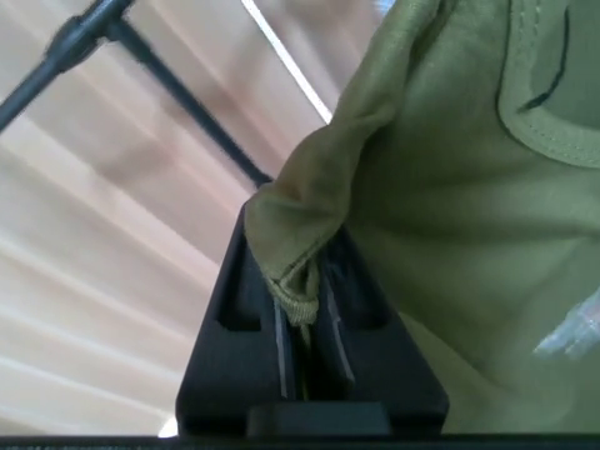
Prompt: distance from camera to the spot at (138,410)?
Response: about 1.163 metres

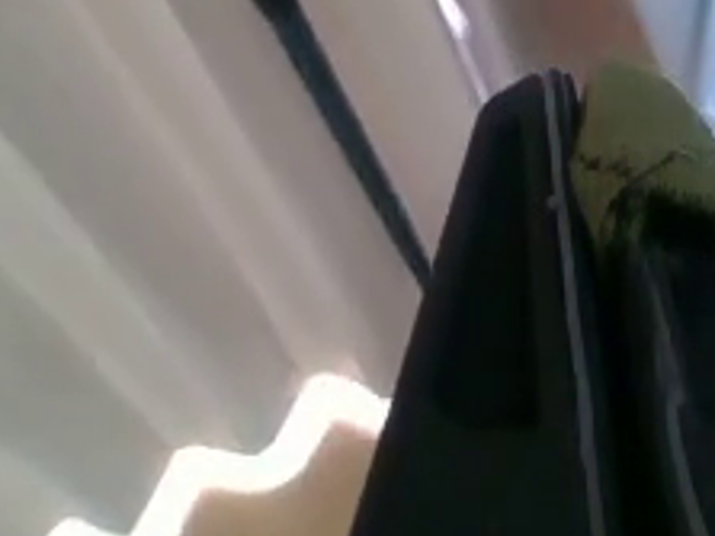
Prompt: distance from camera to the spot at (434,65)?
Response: about 1.017 metres

